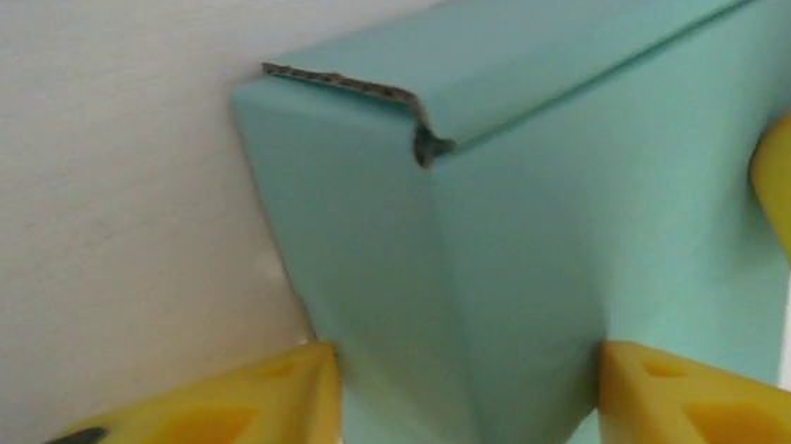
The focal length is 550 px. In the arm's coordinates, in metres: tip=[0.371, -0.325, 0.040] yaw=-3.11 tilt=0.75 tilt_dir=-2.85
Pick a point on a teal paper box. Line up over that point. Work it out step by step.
Teal paper box: pixel (502, 176)
Where the gripper would land: (458, 371)
Error right in the picture ≈ -0.011 m (measured parallel to the ground, though from here the point appears right of the landing spot)
Error up in the picture ≈ 0.041 m
Picture right, in the arm's axes = (cos(yaw), sin(yaw)) = (cos(-3.11), sin(-3.11)) = (-1.000, -0.032)
Picture up, in the arm's axes = (-sin(yaw), cos(yaw)) = (0.032, -1.000)
Move = error right × picture right + error up × picture up = -0.011 × (-1.000, -0.032) + 0.041 × (0.032, -1.000) = (0.012, -0.041) m
Target = tip + move = (0.371, -0.325) + (0.012, -0.041) = (0.383, -0.366) m
Distance to move = √(0.012² + (-0.041)²) = 0.043 m
Lined up to begin with (within 0.02 m)? 0.043 ≥ 0.02, so no
